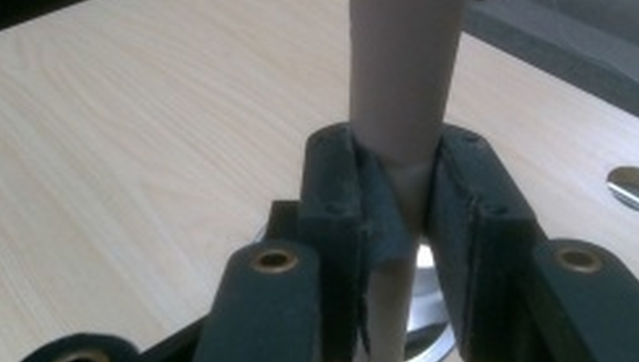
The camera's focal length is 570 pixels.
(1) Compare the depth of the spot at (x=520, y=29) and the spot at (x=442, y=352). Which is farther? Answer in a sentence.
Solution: Depth comparison of the spot at (x=520, y=29) and the spot at (x=442, y=352): the farther is the spot at (x=520, y=29).
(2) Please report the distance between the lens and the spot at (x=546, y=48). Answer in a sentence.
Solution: The picture puts the spot at (x=546, y=48) at a depth of 1.47 m.
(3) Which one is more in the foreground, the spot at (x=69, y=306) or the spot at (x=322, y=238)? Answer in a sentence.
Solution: Weighing the spot at (x=69, y=306) against the spot at (x=322, y=238) for camera distance, the nearer is the spot at (x=322, y=238).
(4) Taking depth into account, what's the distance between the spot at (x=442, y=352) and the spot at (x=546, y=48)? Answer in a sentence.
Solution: The segment joining the spot at (x=442, y=352) and the spot at (x=546, y=48) has a length of 1.34 m.
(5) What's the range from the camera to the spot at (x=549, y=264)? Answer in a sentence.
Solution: From the lens, the spot at (x=549, y=264) is about 0.07 m away.
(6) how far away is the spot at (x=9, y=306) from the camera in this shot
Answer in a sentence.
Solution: From the viewpoint of this photo, the spot at (x=9, y=306) is 0.35 m away.
